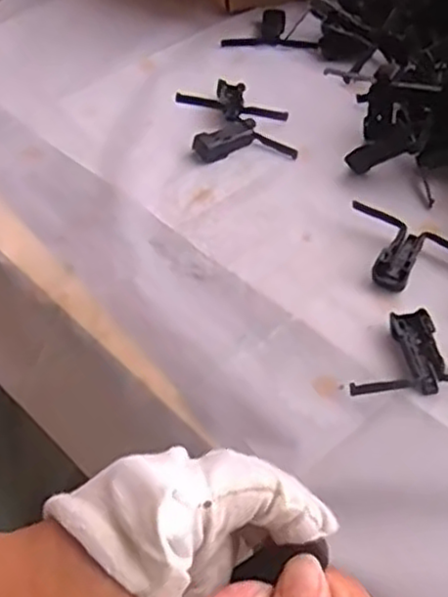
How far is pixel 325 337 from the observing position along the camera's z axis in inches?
15.91

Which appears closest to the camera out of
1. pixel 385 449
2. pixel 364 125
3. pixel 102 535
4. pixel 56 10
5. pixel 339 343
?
pixel 102 535

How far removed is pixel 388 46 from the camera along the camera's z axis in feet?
1.829

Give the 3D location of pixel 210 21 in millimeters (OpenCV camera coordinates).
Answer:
(-12, -255, 645)

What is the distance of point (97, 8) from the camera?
66.5 cm

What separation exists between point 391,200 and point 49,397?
0.823ft

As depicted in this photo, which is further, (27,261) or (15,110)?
(15,110)

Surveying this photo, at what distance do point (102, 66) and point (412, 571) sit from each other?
1.509 ft

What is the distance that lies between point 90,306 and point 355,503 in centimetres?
18.9

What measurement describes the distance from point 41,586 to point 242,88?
41.1cm

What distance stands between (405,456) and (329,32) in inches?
15.11

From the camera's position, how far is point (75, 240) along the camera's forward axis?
45.3 cm

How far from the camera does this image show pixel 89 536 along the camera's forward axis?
0.786 feet

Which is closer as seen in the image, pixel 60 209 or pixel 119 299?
pixel 119 299

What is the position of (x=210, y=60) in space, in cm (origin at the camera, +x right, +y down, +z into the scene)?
(-1.1, -20.3, 60.0)

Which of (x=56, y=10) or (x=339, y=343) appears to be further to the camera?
(x=56, y=10)

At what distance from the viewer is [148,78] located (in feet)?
1.923

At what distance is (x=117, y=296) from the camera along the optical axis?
1.375ft

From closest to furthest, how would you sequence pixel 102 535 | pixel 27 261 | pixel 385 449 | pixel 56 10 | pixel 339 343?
pixel 102 535 → pixel 385 449 → pixel 339 343 → pixel 27 261 → pixel 56 10

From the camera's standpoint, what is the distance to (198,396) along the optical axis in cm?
37.5

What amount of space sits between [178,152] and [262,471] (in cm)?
30.4

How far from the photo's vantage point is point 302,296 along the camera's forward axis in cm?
42.6

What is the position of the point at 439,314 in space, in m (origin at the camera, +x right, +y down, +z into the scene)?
(0.124, 0.009, 0.407)
